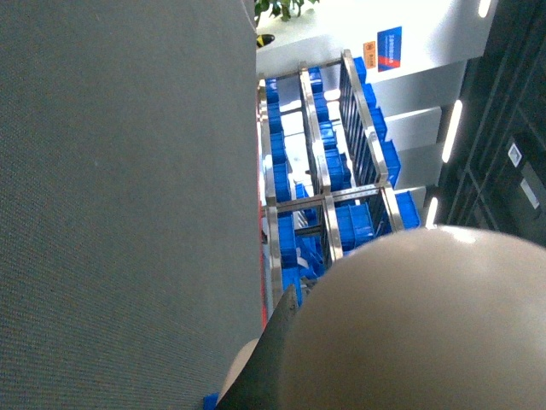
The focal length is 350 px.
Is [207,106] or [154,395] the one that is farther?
[207,106]

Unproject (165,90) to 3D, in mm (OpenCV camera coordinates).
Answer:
(-144, -151, 418)

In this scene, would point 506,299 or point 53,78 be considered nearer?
point 506,299

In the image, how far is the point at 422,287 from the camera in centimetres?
7.0

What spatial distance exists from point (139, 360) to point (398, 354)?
0.864ft

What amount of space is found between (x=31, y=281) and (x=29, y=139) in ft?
0.303

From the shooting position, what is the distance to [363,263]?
0.082 m

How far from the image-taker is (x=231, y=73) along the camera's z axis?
2.458 ft

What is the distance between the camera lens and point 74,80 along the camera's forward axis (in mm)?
270

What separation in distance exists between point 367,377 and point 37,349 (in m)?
0.210

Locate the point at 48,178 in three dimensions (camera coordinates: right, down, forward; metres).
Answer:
(-0.157, -0.024, 0.228)

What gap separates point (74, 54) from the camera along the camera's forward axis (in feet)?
0.914

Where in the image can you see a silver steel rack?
(328, 200)

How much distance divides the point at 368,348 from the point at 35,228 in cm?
22.5

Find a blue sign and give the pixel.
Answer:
(391, 48)

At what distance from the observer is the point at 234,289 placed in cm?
50.5

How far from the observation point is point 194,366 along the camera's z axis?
13.73 inches

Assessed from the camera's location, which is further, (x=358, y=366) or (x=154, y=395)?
(x=154, y=395)

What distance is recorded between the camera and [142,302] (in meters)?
0.290
